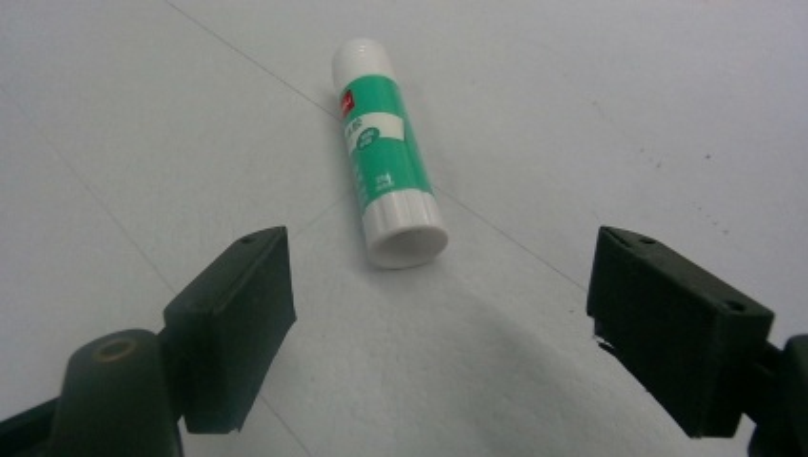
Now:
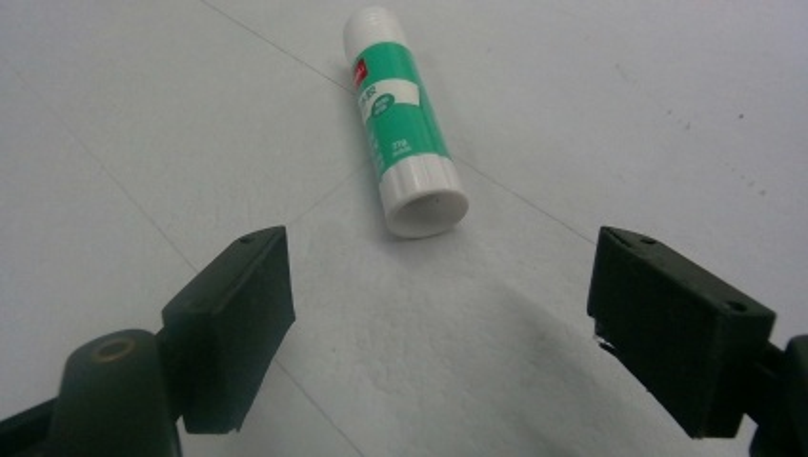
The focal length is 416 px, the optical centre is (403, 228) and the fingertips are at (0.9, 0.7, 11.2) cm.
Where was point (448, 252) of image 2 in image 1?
[428, 283]
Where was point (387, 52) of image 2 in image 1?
[374, 85]
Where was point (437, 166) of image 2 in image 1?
[419, 202]
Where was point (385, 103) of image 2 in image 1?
[371, 137]
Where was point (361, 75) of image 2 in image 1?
[348, 106]
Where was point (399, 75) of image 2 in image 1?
[385, 109]
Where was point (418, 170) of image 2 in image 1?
[400, 205]
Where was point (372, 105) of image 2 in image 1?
[358, 137]
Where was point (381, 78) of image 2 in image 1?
[367, 110]
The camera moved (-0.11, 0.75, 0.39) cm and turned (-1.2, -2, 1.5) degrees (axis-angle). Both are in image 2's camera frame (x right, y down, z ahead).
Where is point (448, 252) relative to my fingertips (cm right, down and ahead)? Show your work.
Match in image 1: (428, 283)
Lens distortion: small
Without the rotation = (428, 283) rotated by (1.2, 2, -1.5) degrees = (444, 273)
Parallax in y = 273 − 252 = 21 px
Pixels from centre = 273 − 228 = 45 px
Depth = (focal length × move down − pixels from centre × move ahead) / parallax = (416 × 0.75 − 45 × 0.39) / 21 = (312 − 17.55) / 21 = 294.45 / 21 = 14.0 cm
Right of the camera = (x − centre x) × depth / focal length = (448 − 403) × 14.0 / 416 = 1.5 cm
Down from the camera = (y − centre y) × depth / focal length = (252 − 228) × 14.0 / 416 = 0.8 cm
Offset = (right, down, depth) − fingertips = (1.5, 0.8, 14.0) − (0.9, 0.7, 11.2) = (0.6, 0.1, 2.8) cm
Between the fingers? no
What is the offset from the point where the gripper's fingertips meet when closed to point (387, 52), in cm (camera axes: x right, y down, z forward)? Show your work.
Match in image 1: (374, 85)
Lens distortion: small
Without the rotation = (374, 85) rotated by (1.2, 2, -1.5) degrees = (385, 76)
Parallax in y = 76 − 52 = 24 px
Pixels from centre = 76 − 228 = -152 px
Depth = (focal length × move down − pixels from centre × move ahead) / parallax = (416 × 0.75 − (-152) × 0.39) / 24 = (312 − (-59.28)) / 24 = 371.28 / 24 = 15.5 cm
Right of the camera = (x − centre x) × depth / focal length = (387 − 403) × 15.5 / 416 = -0.6 cm
Down from the camera = (y − centre y) × depth / focal length = (52 − 228) × 15.5 / 416 = -6.6 cm
Offset = (right, down, depth) − fingertips = (-0.6, -6.6, 15.5) − (0.9, 0.7, 11.2) = (-1.5, -7.3, 4.3) cm
Between the fingers? no
